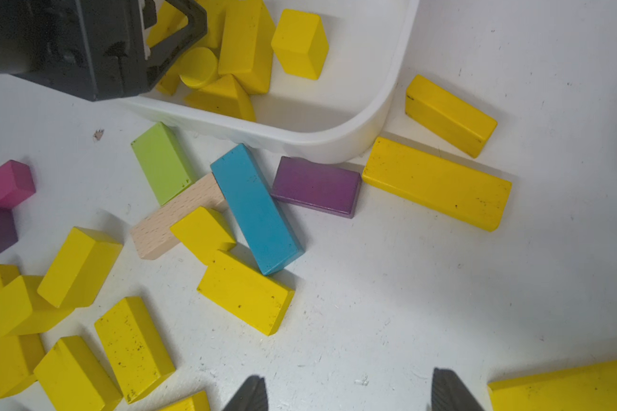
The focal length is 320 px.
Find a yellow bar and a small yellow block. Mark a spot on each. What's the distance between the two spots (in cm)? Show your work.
Yellow bar: at (443, 186), depth: about 20.8 cm
Small yellow block: at (82, 393), depth: about 22.1 cm
Offset across the image: about 28.1 cm
Depth offset = 22.1 - 20.8 = 1.3 cm
Total distance = sqrt(offset across the image^2 + depth offset^2) = sqrt(28.1^2 + 1.3^2) = 28.1 cm
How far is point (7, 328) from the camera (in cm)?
23.5
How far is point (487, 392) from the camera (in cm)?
19.3
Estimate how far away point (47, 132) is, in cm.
29.2
